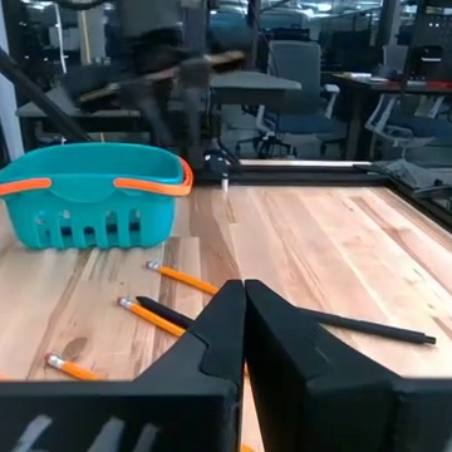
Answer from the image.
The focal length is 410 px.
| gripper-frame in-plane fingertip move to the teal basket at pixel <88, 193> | 0.142 m left, 0.069 m down |
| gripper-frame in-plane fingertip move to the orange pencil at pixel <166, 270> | 0.057 m left, 0.151 m down |
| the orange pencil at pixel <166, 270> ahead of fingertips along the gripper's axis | 0.316 m |
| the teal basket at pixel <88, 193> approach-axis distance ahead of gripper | 0.338 m |
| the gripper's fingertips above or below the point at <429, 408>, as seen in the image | above |
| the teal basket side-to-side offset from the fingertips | 0.142 m left |
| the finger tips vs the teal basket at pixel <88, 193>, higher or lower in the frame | lower |
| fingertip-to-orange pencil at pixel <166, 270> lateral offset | 0.057 m left |
